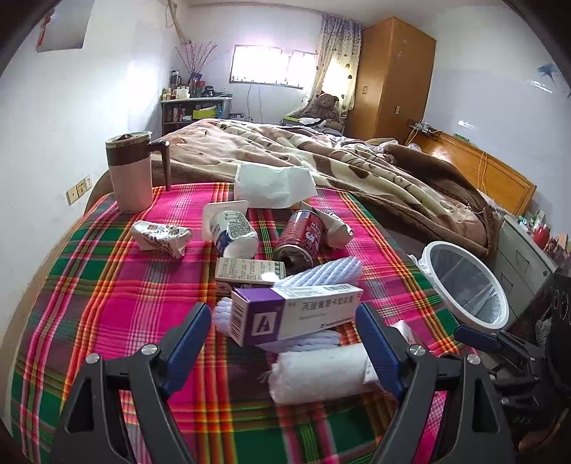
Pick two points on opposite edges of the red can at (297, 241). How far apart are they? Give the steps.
Actual span ~ 4.7 cm
Edges: (280, 235), (318, 250)
Apparent span = sqrt((318 - 280)**2 + (250 - 235)**2) = 41 px
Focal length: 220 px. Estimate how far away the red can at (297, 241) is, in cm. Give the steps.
Depth = focal length * actual span / apparent span = 220 * 4.7 / 41 = 25.2 cm
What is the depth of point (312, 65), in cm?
196.0
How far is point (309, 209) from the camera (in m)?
0.318
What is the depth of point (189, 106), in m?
1.922
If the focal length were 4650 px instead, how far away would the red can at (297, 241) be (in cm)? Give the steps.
Depth = focal length * actual span / apparent span = 4650 * 4.7 / 41 = 533.0 cm
